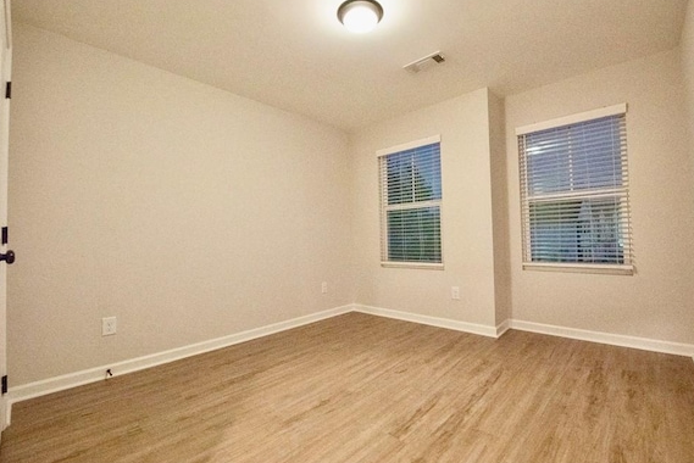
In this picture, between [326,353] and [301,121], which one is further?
[301,121]

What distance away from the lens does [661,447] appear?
1.41 meters

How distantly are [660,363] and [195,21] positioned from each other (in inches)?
158

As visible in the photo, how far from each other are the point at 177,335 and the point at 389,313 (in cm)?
226

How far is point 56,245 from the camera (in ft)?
7.39

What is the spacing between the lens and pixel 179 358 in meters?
2.73

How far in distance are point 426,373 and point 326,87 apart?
2632mm

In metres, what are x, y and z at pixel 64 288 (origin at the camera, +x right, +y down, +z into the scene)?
(-1.89, 0.38, 2.27)

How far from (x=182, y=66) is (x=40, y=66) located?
0.86 meters

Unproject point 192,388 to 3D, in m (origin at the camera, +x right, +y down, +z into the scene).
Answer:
(-1.01, 1.03, 2.20)

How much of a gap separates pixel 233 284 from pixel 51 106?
1844mm

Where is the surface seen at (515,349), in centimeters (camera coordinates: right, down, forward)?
(143, 99, 268)

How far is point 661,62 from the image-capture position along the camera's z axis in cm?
244

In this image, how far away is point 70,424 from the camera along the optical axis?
181 cm

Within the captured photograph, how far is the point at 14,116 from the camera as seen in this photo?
2.11 meters

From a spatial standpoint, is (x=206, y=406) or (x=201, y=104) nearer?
(x=206, y=406)

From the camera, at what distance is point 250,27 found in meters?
2.19

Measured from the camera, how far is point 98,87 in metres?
2.42

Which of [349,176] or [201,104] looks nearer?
[201,104]

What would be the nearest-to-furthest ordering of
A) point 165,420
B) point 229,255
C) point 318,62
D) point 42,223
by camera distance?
point 165,420 < point 42,223 < point 318,62 < point 229,255

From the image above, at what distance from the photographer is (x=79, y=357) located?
232cm

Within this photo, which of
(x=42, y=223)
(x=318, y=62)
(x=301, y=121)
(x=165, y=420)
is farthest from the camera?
(x=301, y=121)

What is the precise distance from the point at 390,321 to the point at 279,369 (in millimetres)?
1629
